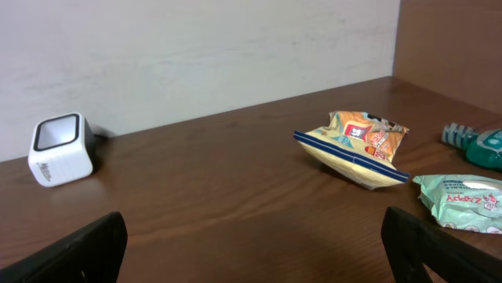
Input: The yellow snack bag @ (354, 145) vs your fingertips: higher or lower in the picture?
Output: Higher
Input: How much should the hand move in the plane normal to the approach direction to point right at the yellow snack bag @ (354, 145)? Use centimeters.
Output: Right 13.9cm; down 7.4cm
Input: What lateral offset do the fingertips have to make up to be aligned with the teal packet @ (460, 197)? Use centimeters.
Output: Right 22.3cm
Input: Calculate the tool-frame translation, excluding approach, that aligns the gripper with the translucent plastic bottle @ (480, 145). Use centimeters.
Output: Right 31.2cm; down 7.6cm
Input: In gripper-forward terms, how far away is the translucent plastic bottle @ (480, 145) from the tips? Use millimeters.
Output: 239mm
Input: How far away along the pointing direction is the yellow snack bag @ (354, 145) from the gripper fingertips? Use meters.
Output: 0.233m
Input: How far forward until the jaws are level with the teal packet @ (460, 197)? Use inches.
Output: 5.8in
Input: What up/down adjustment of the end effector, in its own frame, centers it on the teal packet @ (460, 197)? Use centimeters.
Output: Down 9.4cm
